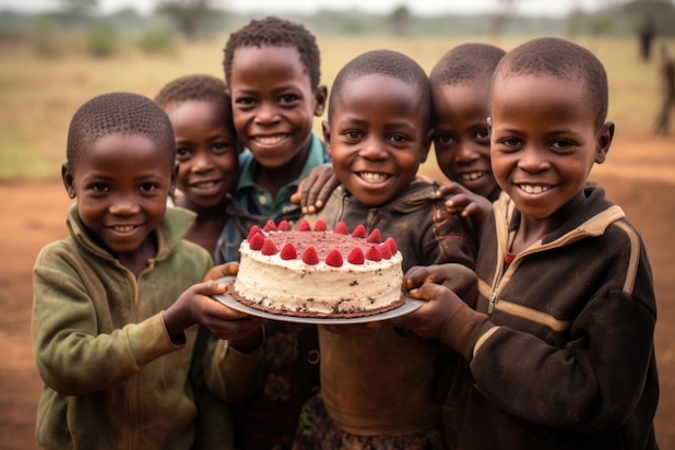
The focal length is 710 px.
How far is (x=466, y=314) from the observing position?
251 cm

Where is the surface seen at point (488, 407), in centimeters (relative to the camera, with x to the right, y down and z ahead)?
(56, 68, 263)

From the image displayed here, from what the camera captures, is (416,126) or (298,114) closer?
(416,126)

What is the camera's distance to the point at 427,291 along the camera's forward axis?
257 cm

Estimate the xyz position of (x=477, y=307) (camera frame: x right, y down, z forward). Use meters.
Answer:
(0.55, 0.32, 2.75)

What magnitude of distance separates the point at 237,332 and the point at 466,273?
90 cm

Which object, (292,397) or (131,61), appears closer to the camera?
(292,397)

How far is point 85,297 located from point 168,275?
0.40 metres

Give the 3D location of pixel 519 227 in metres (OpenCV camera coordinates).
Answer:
(0.71, 0.01, 2.74)

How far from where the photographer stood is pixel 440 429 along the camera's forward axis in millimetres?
3016

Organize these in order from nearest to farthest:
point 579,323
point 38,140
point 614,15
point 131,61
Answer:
point 579,323 → point 38,140 → point 131,61 → point 614,15

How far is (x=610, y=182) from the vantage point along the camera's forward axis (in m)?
14.4

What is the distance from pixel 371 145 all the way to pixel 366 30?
49895 mm

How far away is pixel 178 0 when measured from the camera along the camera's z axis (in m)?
45.2

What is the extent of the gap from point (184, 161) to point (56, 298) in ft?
4.12

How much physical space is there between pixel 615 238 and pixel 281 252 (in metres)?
1.15

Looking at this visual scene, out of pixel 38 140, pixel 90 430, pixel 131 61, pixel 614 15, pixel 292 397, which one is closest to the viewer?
pixel 90 430

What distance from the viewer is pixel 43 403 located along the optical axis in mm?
3024

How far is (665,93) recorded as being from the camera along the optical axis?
20.2 m

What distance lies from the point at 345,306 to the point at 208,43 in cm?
3818

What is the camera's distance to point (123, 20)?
171 ft

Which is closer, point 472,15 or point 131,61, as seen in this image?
point 131,61

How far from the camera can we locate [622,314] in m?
2.20
